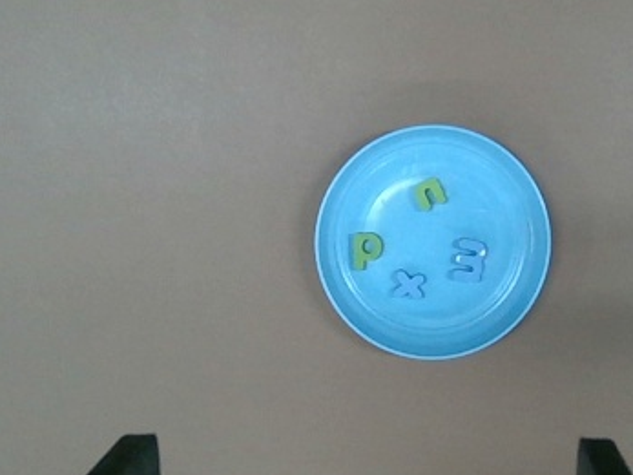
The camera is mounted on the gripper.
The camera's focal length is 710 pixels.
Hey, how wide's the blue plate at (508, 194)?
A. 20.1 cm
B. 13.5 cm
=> A. 20.1 cm
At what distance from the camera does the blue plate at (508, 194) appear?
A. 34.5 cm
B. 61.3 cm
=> B. 61.3 cm
